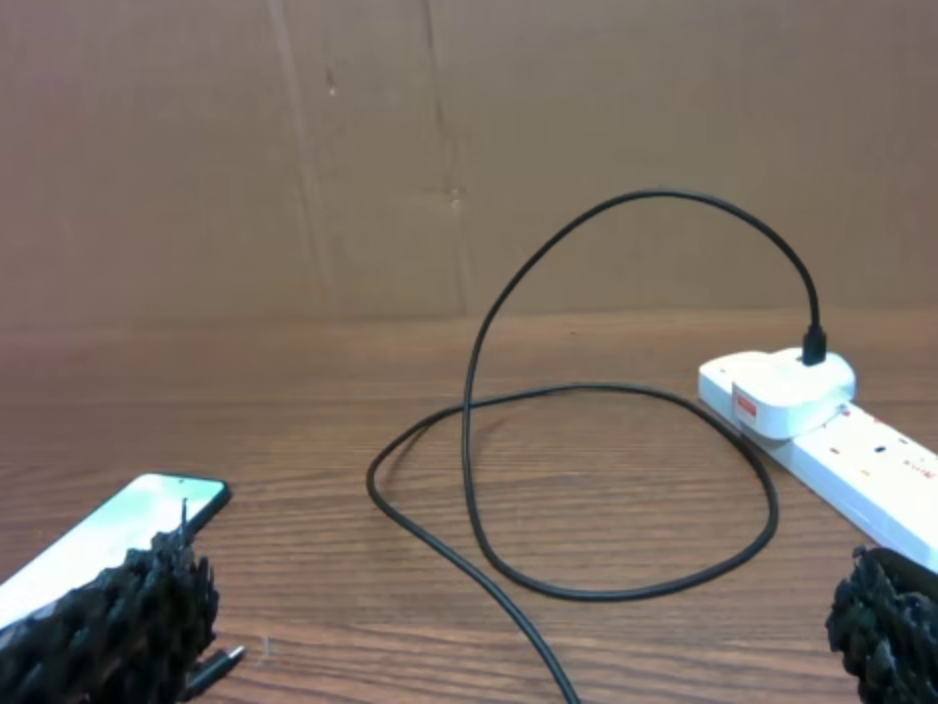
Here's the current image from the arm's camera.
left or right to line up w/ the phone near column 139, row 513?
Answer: Left, no doubt.
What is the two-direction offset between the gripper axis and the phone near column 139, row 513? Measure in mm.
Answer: Move the gripper 252 mm to the left and 193 mm down.
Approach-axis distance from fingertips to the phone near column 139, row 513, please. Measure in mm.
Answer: Roughly 247 mm ahead of the tips.
